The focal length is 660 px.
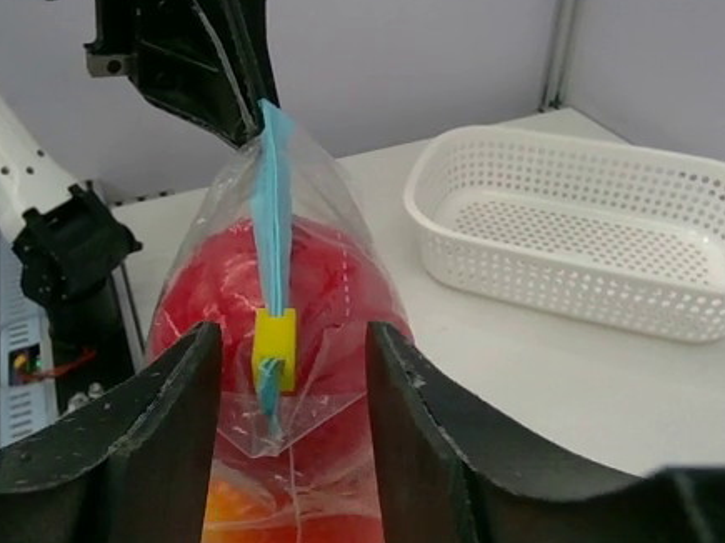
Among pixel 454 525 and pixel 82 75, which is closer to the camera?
pixel 454 525

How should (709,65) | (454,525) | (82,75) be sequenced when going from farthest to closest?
1. (709,65)
2. (82,75)
3. (454,525)

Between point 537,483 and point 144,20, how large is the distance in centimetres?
24.6

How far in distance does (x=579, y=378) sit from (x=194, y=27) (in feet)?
1.543

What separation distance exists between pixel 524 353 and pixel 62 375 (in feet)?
1.386

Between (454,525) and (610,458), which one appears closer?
(454,525)

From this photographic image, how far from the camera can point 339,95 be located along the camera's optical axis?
92.6 cm

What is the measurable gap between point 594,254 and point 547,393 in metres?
0.217

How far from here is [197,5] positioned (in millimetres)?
234

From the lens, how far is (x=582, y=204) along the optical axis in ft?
2.600

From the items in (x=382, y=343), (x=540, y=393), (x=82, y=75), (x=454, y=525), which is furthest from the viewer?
(x=82, y=75)

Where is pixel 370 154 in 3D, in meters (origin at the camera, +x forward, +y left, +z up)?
(0.911, -0.011, 0.164)

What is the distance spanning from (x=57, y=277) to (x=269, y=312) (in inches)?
17.14

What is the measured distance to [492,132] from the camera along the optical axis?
0.791 metres

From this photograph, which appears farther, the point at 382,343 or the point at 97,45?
the point at 97,45

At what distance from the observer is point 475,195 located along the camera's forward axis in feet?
2.667

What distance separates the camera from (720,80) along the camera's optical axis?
0.810m

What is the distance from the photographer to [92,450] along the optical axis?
7.6cm

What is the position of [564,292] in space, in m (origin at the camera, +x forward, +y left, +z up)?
(0.625, -0.186, -0.019)

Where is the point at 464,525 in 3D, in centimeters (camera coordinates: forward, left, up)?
(6.4, -1.0, -2.4)

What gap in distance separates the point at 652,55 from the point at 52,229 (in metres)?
0.784

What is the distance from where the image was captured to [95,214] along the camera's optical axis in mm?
540

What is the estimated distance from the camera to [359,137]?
3.220ft
